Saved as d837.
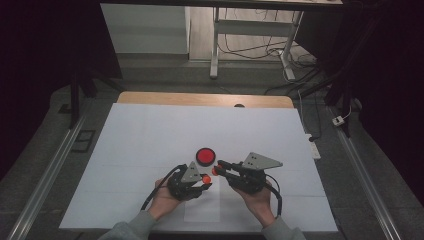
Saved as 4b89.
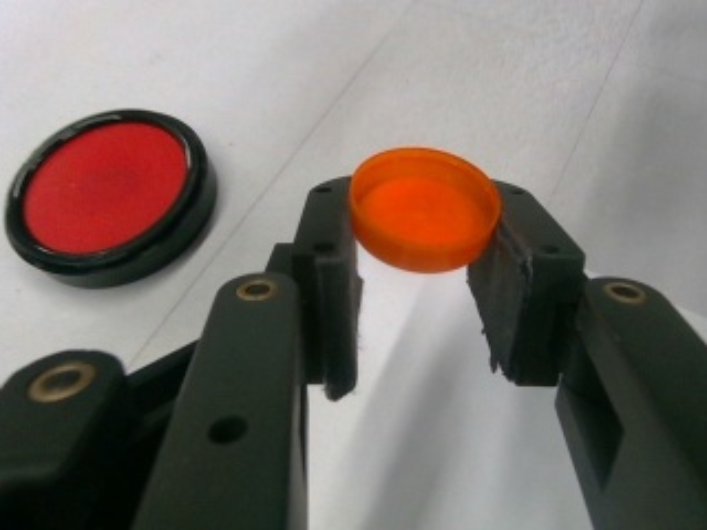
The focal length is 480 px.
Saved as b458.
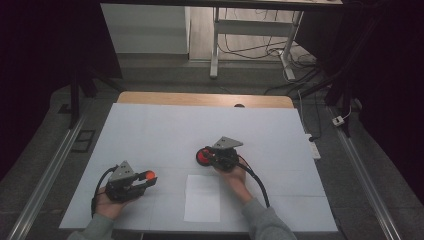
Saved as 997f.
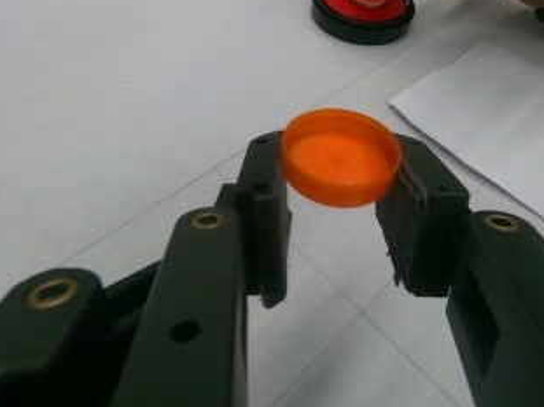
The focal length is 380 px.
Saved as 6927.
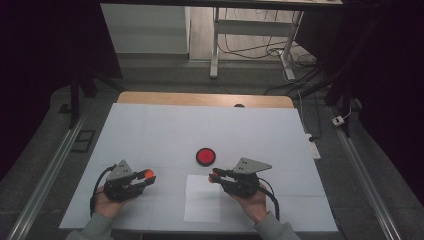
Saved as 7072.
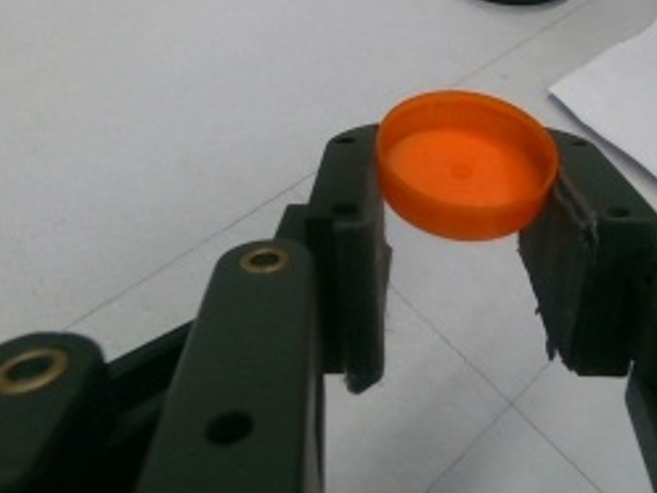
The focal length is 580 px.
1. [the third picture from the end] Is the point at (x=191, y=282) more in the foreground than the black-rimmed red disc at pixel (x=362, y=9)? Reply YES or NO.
YES
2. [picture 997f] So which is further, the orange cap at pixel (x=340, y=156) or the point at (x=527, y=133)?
From the camera's viewpoint, the farther of the orange cap at pixel (x=340, y=156) and the point at (x=527, y=133) is the point at (x=527, y=133).
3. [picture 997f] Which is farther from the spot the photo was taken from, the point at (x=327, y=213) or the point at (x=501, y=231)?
In terms of distance to the camera, between the point at (x=327, y=213) and the point at (x=501, y=231) the larger belongs to the point at (x=327, y=213).
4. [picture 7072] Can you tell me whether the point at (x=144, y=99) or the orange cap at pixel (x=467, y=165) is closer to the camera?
Of the point at (x=144, y=99) and the orange cap at pixel (x=467, y=165), the lower depth value goes to the orange cap at pixel (x=467, y=165).
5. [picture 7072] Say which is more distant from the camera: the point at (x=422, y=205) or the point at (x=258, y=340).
Of the point at (x=422, y=205) and the point at (x=258, y=340), the one farther from the camera is the point at (x=422, y=205).
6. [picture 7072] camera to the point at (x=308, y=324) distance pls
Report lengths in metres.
The camera's distance to the point at (x=308, y=324) comes out to 0.068 metres.
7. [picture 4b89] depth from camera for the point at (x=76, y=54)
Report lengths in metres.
The camera sees the point at (x=76, y=54) at a depth of 0.225 metres.
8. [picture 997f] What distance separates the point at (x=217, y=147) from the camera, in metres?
Judging by eye, the point at (x=217, y=147) is 0.189 metres from the camera.
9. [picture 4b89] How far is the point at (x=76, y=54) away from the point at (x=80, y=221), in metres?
The actual distance between the point at (x=76, y=54) and the point at (x=80, y=221) is close to 0.109 metres.
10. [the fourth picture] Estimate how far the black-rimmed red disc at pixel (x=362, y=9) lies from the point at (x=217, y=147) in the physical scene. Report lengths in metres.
Between the point at (x=217, y=147) and the black-rimmed red disc at pixel (x=362, y=9), the distance is 0.138 metres.
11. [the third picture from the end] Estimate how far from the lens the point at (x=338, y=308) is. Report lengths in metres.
Seen from the camera, the point at (x=338, y=308) lies at a depth of 0.146 metres.
